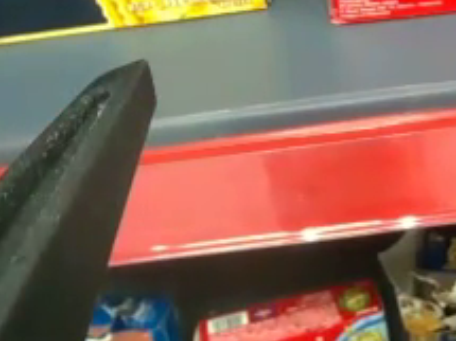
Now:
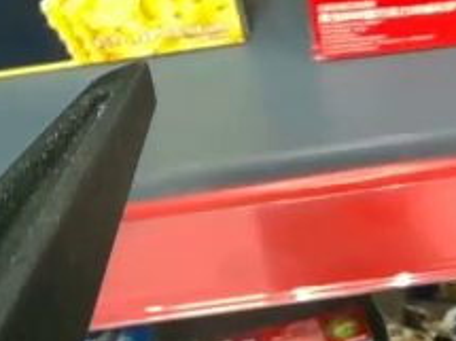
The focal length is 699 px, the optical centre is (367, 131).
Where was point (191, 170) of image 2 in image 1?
[218, 118]
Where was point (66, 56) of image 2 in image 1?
[102, 19]
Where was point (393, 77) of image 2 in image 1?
[405, 38]
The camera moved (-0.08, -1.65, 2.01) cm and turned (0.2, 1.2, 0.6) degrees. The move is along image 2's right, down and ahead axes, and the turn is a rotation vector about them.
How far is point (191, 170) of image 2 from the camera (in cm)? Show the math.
In image 1: (218, 118)
Lens distortion: small
Corrected for the turn = (218, 118) rotated by (-0.2, -1.2, -0.6) degrees = (203, 122)
Disparity in y = 122 - 170 = -48 px
Pixels from centre = 122 - 131 = -9 px
Depth = (focal length * move down - pixels from centre * move ahead) / disparity = (699 * (-1.65) - (-9) * 2.01) / (-48) = (-1153.35 - (-18.09)) / (-48) = -1135.26 / (-48) = 23.7 cm
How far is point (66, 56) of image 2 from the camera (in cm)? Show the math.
In image 1: (102, 19)
Lens distortion: small
Corrected for the turn = (102, 19) rotated by (-0.2, -1.2, -0.6) degrees = (84, 23)
Disparity in y = 23 - 56 = -33 px
Pixels from centre = 23 - 131 = -108 px
Depth = (focal length * move down - pixels from centre * move ahead) / disparity = (699 * (-1.65) - (-108) * 2.01) / (-33) = (-1153.35 - (-217.08)) / (-33) = -936.27 / (-33) = 28.4 cm
